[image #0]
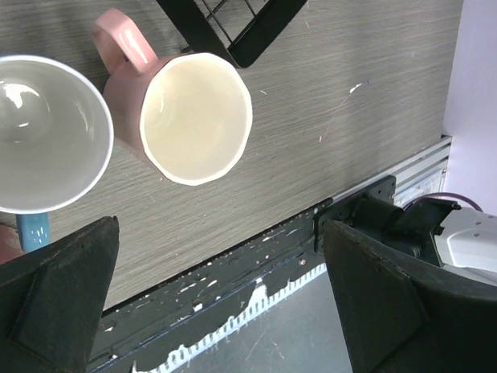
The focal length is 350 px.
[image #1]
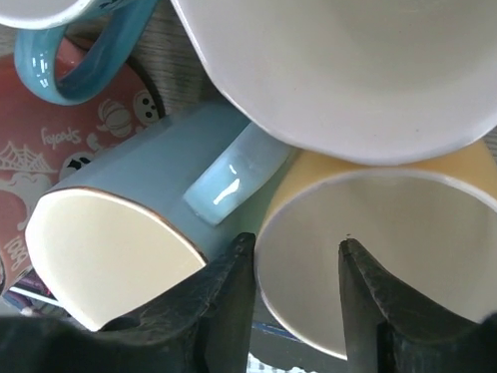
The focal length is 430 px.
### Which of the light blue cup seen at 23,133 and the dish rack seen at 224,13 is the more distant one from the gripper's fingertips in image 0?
dish rack

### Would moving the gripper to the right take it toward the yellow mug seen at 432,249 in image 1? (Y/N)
Y.

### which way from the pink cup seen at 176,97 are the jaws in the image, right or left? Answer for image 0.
right

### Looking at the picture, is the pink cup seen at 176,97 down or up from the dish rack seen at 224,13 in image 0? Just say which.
down

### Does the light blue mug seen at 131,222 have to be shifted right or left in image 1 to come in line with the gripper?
right

